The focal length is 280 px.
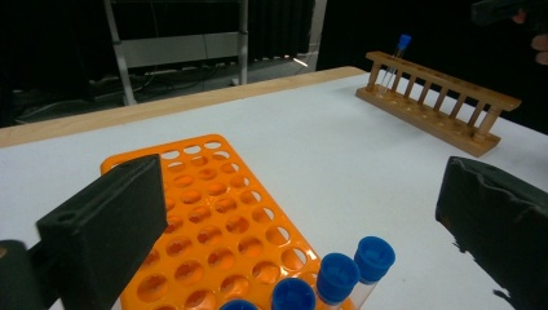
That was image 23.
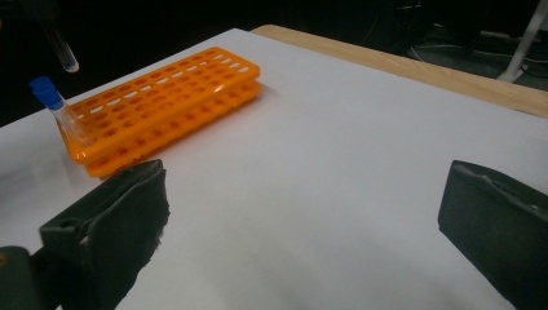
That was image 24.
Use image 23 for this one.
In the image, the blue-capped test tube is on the right.
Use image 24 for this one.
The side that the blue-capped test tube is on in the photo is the left.
